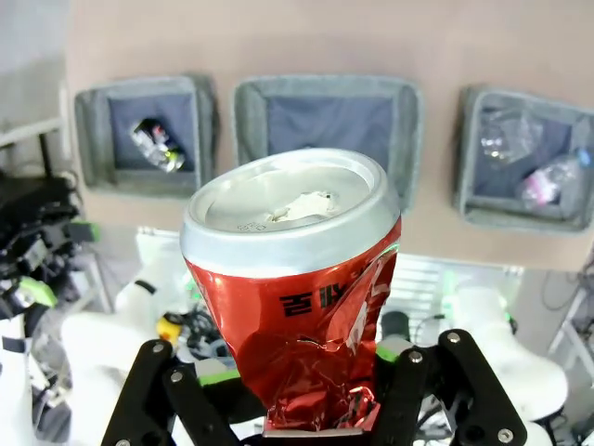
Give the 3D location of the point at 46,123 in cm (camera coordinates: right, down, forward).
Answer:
(-140.7, -61.7, 148.5)

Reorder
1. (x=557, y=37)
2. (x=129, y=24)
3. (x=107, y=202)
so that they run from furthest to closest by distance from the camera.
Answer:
(x=107, y=202), (x=129, y=24), (x=557, y=37)

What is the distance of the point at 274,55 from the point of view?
0.526 m

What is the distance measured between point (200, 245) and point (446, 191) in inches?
22.53

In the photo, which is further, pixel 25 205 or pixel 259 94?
pixel 25 205

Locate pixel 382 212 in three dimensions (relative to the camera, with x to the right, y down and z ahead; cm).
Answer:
(2.2, -0.5, 8.7)

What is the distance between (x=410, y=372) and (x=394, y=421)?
23 millimetres

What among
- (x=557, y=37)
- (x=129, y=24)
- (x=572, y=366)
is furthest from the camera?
(x=572, y=366)

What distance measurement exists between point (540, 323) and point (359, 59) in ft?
6.287

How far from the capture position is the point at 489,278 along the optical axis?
2.509ft

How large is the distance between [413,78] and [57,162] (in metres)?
2.071

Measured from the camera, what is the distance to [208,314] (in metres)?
0.982

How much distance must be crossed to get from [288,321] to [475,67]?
571 millimetres

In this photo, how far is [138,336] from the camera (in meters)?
0.596

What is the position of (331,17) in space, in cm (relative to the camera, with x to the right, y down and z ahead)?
(5.8, -35.3, 48.1)

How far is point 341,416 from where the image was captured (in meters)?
0.094

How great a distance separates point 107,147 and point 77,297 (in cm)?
207.6

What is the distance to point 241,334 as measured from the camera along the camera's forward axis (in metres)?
0.088

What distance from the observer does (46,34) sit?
4.531ft

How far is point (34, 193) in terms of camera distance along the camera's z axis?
1408 mm

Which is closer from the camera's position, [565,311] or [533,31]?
[533,31]

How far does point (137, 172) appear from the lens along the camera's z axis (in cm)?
66.3

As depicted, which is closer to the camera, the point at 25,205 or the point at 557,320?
the point at 25,205
